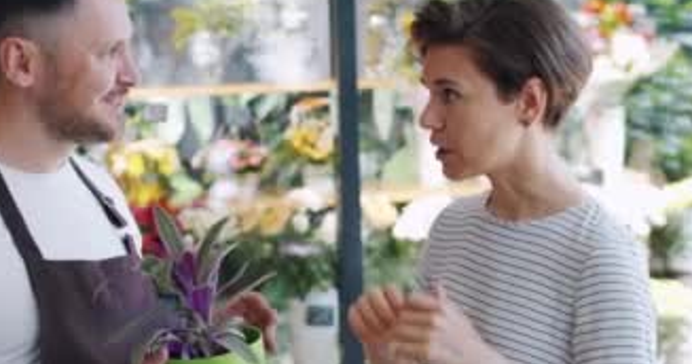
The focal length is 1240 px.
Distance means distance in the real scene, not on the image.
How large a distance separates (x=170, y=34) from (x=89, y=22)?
74.7 inches

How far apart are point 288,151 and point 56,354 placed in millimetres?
2013

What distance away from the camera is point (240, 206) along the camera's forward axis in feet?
11.6

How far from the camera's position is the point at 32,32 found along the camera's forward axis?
1.61 metres

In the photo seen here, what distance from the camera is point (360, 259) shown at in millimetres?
3432

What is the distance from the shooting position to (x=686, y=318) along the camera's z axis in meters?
3.77

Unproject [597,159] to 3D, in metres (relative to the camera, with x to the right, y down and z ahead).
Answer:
(0.75, -0.07, 3.72)

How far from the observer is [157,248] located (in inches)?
127

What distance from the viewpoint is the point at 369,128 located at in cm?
354

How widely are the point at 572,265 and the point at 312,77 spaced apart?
2.00 metres

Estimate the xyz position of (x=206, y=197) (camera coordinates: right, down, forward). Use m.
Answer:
(-0.40, 0.05, 3.53)

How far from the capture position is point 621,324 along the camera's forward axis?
1.52 m

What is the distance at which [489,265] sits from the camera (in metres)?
1.69

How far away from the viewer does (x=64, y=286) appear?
5.09 feet

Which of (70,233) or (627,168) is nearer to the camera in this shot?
(70,233)

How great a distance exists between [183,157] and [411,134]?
0.66m

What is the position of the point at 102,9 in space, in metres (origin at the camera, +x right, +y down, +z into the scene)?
(-0.32, -0.23, 1.64)

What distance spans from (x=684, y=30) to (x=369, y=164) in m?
1.04

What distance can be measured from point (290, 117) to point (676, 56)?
117 centimetres

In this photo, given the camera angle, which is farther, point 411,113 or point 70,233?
point 411,113
